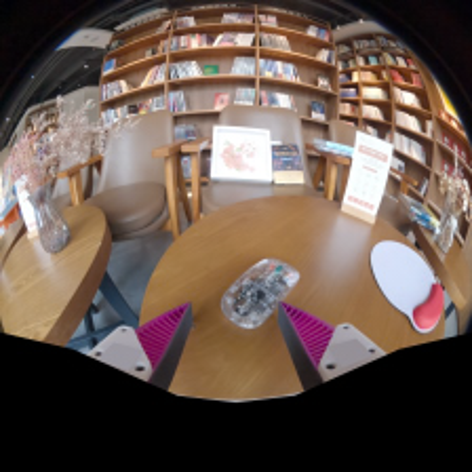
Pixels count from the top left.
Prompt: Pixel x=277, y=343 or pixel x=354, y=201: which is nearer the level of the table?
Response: pixel x=277, y=343

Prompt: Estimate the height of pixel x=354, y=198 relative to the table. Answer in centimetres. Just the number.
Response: 4

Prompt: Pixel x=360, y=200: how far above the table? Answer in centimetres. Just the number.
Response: 5

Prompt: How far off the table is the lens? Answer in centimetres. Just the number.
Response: 20

